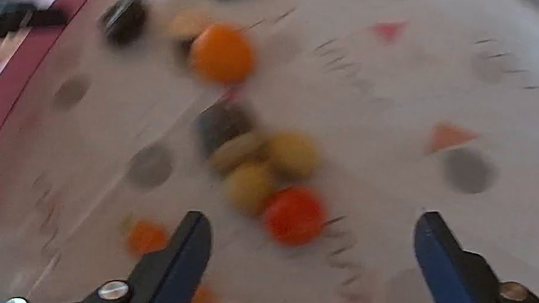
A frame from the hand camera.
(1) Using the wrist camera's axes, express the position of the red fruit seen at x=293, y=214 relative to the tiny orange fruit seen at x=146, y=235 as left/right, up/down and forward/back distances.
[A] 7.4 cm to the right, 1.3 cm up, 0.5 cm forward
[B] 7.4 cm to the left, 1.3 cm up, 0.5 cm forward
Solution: A
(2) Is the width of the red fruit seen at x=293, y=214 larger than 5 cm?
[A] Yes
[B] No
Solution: B
